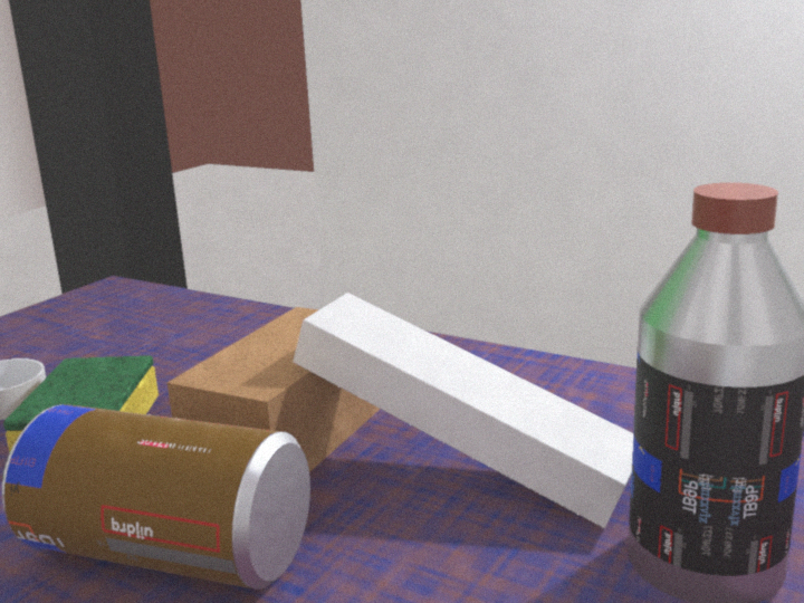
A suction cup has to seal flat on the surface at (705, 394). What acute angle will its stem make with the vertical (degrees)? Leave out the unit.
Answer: 90
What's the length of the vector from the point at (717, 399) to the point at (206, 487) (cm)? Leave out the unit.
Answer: 20.1
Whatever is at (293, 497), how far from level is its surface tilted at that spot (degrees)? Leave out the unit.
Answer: 90
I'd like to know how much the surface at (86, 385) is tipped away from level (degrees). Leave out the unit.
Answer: 0
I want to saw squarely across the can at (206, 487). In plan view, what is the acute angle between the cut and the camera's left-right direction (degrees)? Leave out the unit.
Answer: 70
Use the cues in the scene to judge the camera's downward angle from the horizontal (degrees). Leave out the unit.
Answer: 19
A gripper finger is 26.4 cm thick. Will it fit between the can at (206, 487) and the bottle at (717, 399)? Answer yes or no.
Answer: No.
